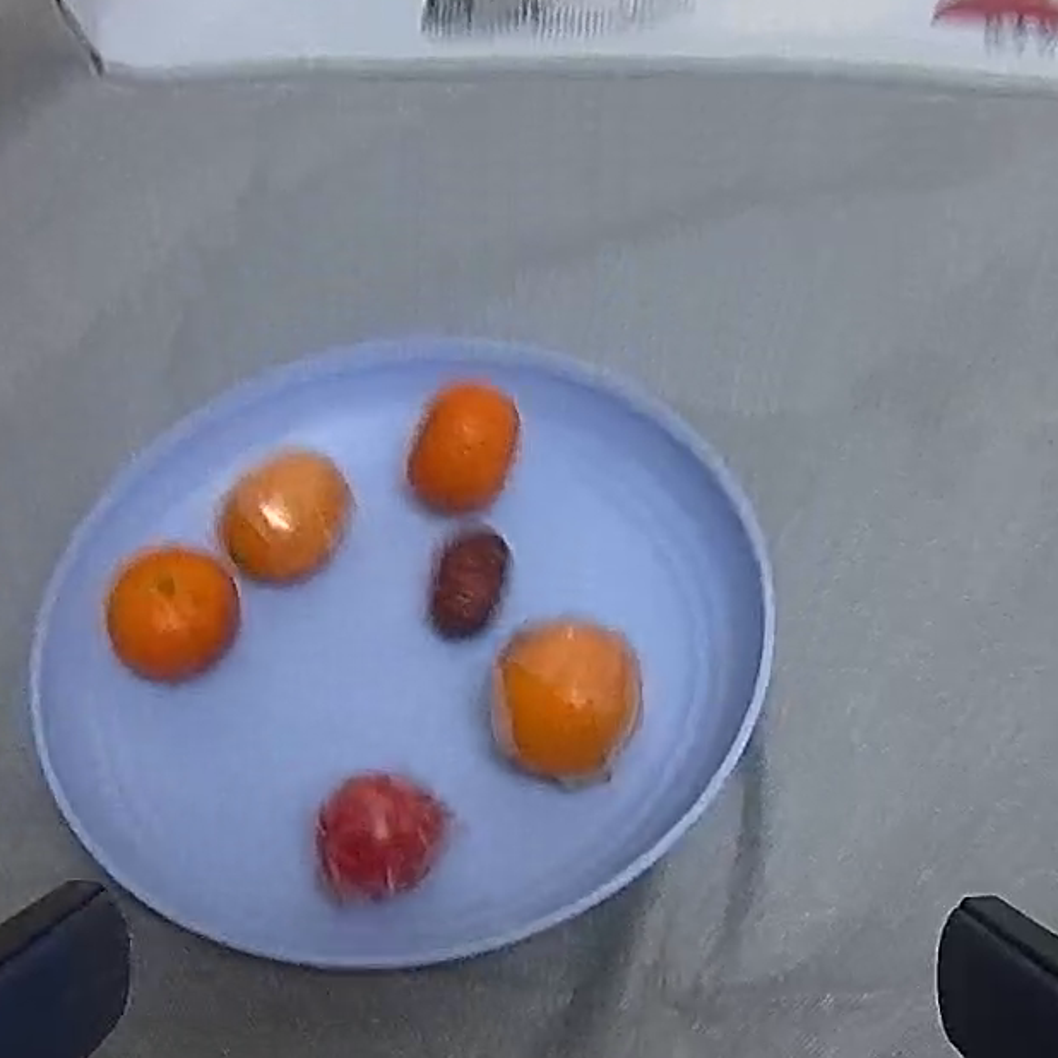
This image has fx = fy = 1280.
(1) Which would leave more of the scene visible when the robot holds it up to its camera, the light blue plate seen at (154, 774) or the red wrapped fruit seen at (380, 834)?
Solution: the red wrapped fruit
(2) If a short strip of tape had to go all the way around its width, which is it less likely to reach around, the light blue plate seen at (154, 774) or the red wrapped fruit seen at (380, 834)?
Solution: the light blue plate
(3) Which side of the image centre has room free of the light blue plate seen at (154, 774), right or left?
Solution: right
